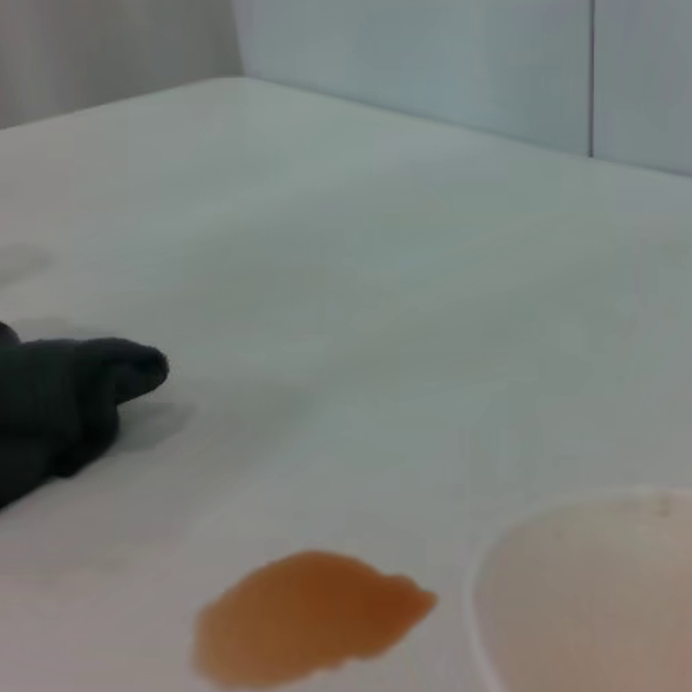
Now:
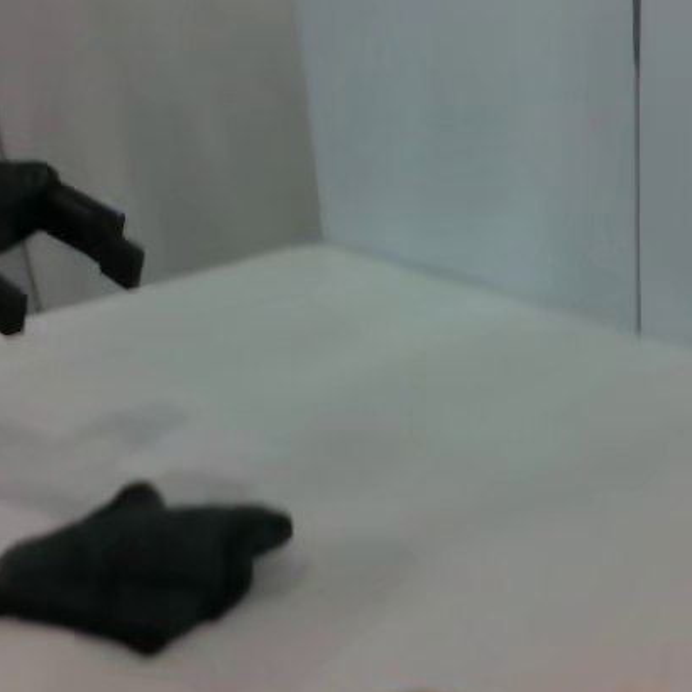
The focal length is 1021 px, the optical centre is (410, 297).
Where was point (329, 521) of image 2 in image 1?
[219, 363]
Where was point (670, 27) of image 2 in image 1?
out of view
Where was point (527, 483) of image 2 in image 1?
[453, 317]
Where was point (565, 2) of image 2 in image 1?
out of view
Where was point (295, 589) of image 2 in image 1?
[171, 439]
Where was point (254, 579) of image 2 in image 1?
[121, 428]
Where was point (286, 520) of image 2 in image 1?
[157, 356]
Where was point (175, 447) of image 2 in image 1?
[46, 285]
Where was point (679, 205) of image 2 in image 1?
[636, 3]
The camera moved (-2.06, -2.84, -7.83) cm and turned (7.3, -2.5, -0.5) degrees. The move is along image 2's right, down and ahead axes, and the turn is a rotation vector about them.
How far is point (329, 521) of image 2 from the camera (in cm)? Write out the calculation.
In image 1: (219, 363)
Lens distortion: small
Corrected for the turn = (219, 363) rotated by (-7.3, 2.5, 0.5) degrees = (261, 493)
Shift in x = 261 - 329 = -68 px
Pixels from centre = 261 - 410 = -149 px
Depth = (focal length × move right - pixels from centre × move ahead) / shift = (1021 × (-2.06) - (-149) × (-7.83)) / (-68) = (-2103.26 - 1166.67) / (-68) = -3269.93 / (-68) = 48.1 cm
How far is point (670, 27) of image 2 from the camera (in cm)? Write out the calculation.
In image 1: out of view, so can't triangulate
Depth by eye ≈ 61.1 cm
